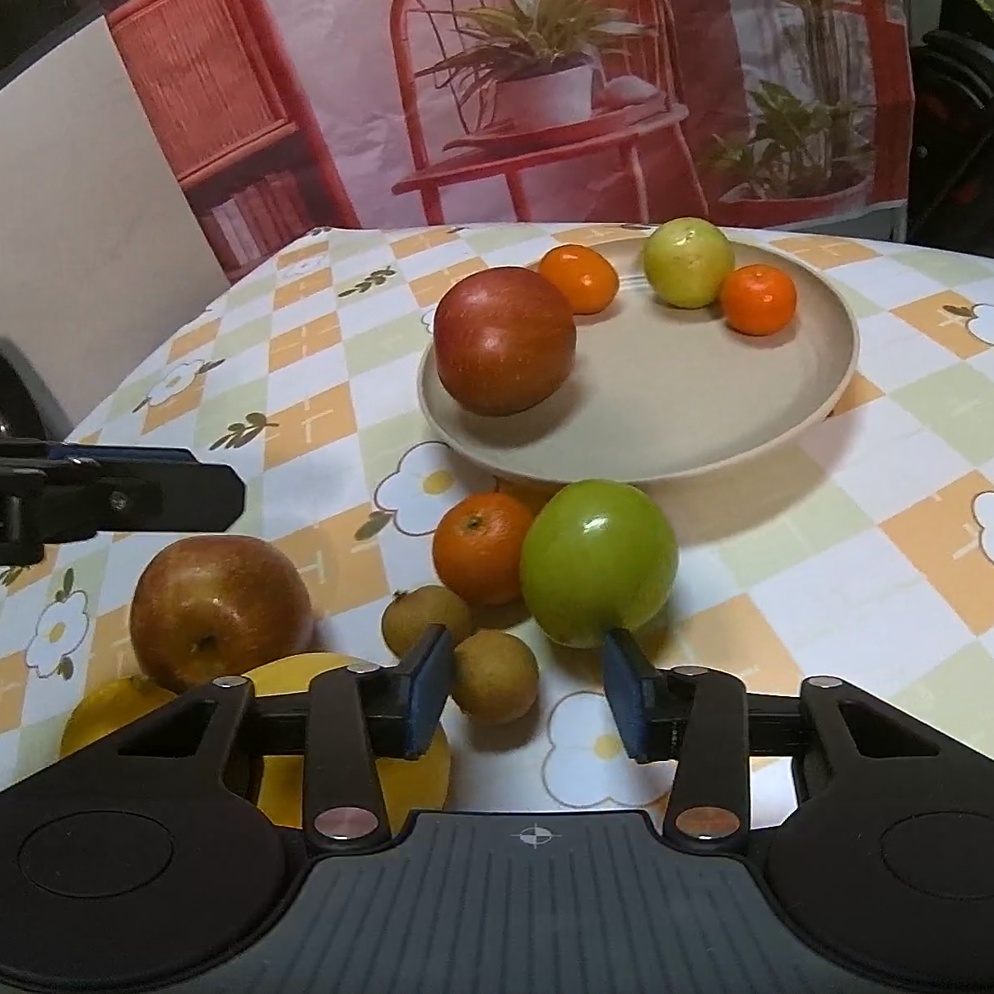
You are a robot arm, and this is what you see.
**Question:** Lowering the maximum range of a depth filter until one of the green fruit located at x=599, y=557 or the red apple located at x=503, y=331 is dropped, which goes first?
**Answer:** the red apple

**Question:** If a point cloud filter discards everything beyond a cutoff distance, which of the green fruit located at x=599, y=557 or the red apple could survive while the other is cut?
**Answer:** the green fruit

